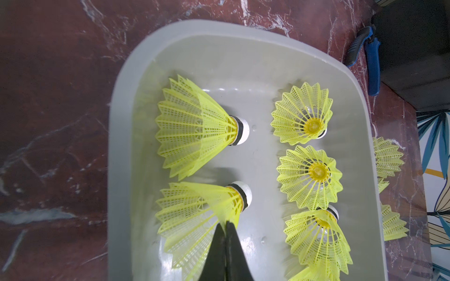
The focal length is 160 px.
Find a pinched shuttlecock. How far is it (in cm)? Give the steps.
Location: (302, 114)
Endpoints: (300, 142), (304, 83)
Size in the image = sqrt((304 - 300)^2 + (142 - 83)^2) = 59 px
Physical size: about 6.1 cm
Distance from the camera = focal length * physical size / size in the image = 160 * 6.1 / 59 = 16.5 cm
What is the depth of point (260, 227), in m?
0.175
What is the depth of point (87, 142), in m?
0.113
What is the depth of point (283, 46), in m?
0.126
